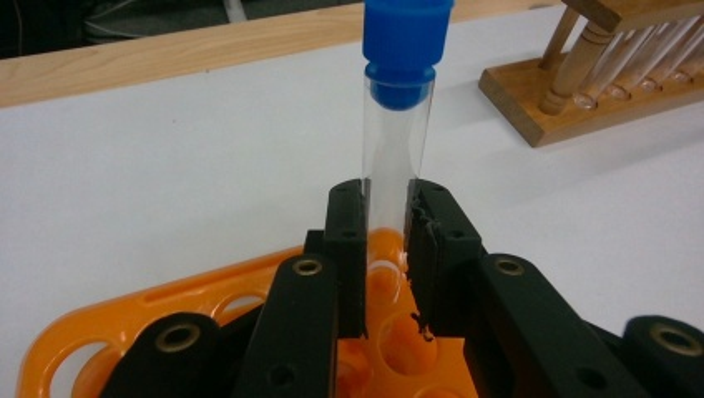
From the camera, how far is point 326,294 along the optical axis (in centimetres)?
6.5

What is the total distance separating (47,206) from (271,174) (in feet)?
0.384

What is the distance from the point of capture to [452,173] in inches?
8.46

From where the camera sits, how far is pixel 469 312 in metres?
0.080

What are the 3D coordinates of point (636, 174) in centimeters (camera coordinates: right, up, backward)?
(17.6, 1.5, -22.1)

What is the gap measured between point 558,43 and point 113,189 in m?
0.292

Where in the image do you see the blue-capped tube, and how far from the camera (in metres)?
[397, 141], 0.073 metres

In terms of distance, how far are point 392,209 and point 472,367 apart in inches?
1.49

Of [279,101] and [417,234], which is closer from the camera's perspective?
[417,234]

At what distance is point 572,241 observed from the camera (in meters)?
0.190

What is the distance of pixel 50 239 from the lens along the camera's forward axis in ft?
0.582

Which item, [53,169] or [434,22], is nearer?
[434,22]

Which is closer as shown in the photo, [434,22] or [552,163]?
[434,22]

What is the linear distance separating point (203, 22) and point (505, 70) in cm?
154.9

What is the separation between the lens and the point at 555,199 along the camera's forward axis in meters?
0.207

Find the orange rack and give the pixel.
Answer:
[125,312]

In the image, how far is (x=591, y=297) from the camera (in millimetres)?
172

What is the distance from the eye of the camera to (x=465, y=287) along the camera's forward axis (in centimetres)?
7.9

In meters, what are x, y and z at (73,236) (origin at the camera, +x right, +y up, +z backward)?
(-0.139, -0.018, -0.179)
